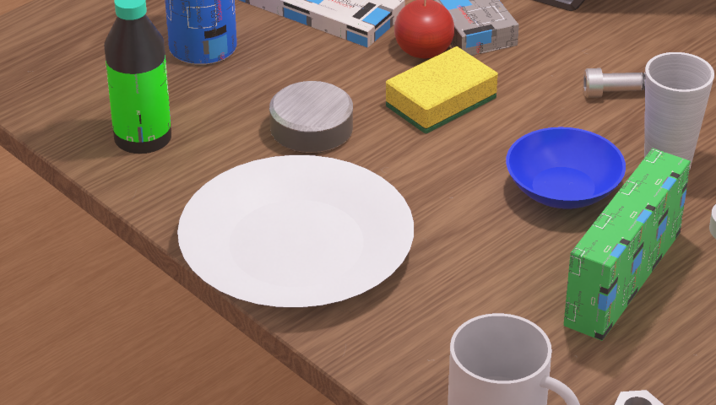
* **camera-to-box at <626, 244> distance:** 5.3 ft
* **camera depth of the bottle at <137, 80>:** 5.9 ft
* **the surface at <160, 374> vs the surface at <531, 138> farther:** the surface at <160, 374>
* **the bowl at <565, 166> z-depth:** 6.0 ft
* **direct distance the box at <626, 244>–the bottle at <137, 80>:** 1.7 ft
